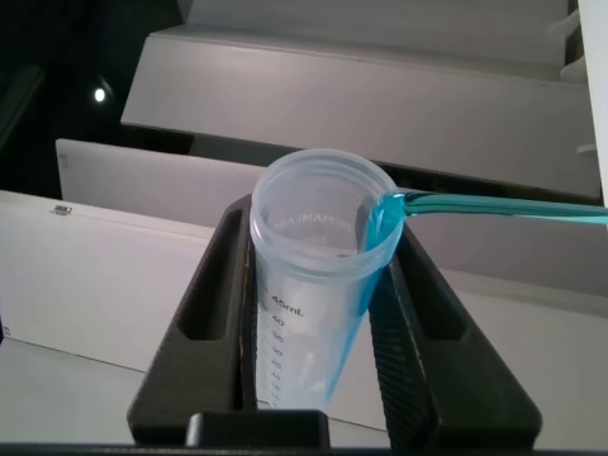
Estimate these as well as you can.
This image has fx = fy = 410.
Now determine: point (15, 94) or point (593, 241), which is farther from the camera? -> point (15, 94)
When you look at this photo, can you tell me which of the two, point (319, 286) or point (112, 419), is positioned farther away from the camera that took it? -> point (112, 419)
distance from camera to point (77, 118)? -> 2.15 m
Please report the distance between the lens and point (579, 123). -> 1.50 m
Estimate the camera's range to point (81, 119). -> 2.15 m
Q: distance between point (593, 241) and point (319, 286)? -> 1.17 m
